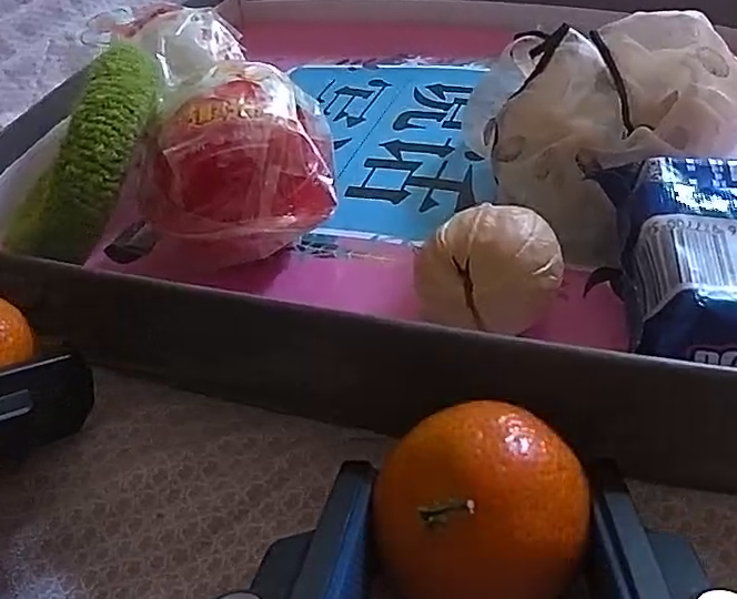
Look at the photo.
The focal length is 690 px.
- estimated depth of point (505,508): 9 cm
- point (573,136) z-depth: 17 cm
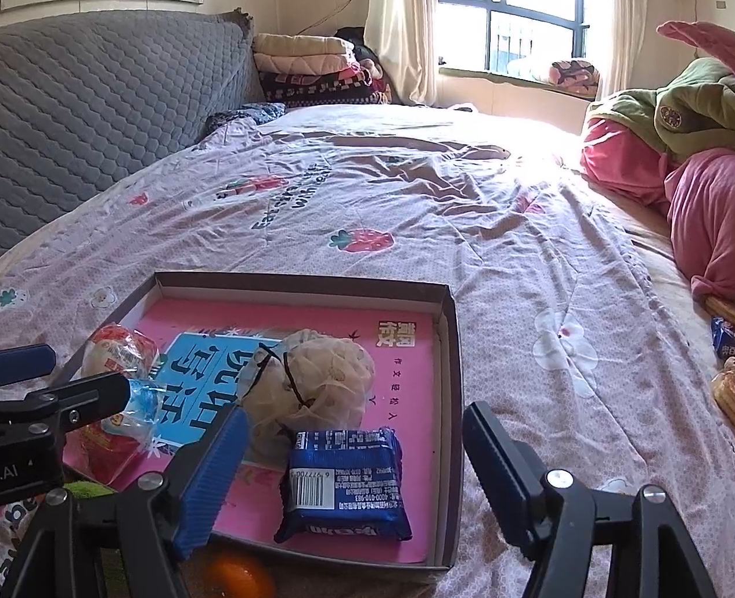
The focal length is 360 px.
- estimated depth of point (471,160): 70 cm
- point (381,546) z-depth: 15 cm
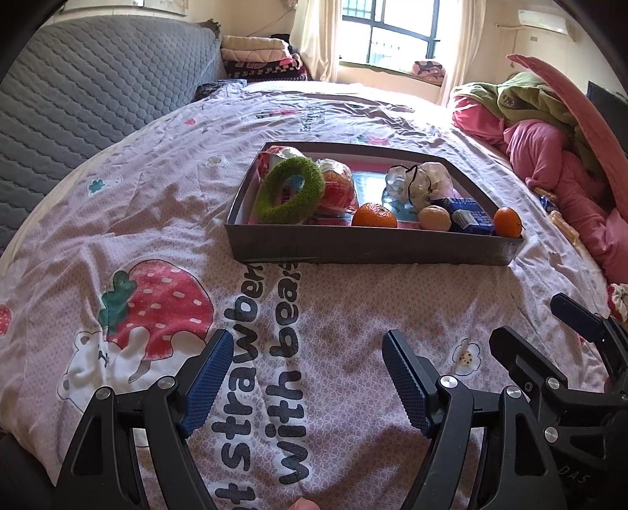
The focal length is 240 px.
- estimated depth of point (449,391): 7 cm
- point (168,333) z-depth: 14 cm
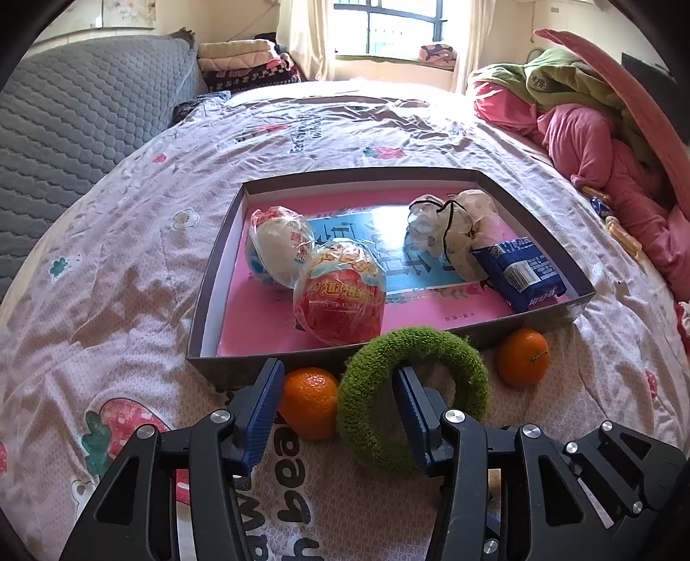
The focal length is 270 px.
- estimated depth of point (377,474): 12 cm
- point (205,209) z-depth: 28 cm
